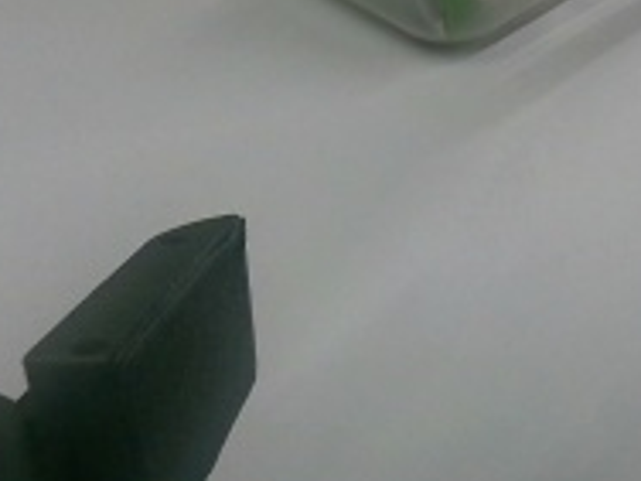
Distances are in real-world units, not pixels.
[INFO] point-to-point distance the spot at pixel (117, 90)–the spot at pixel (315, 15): 76 mm
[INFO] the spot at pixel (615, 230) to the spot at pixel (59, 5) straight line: 254 mm
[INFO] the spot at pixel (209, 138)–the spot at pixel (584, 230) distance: 122 mm
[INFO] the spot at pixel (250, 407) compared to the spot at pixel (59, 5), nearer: the spot at pixel (250, 407)
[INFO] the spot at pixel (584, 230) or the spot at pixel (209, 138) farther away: the spot at pixel (209, 138)
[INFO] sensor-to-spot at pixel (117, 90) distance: 277 mm
